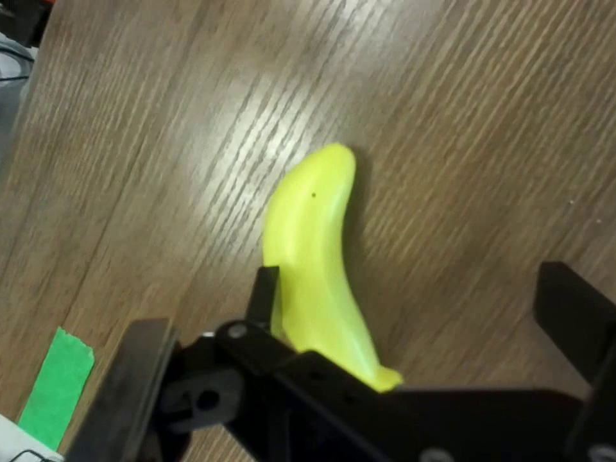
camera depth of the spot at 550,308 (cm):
15.0
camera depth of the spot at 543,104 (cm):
16.6
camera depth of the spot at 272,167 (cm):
19.4
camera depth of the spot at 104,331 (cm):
22.3
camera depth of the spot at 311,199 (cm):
17.3
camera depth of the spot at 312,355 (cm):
9.8
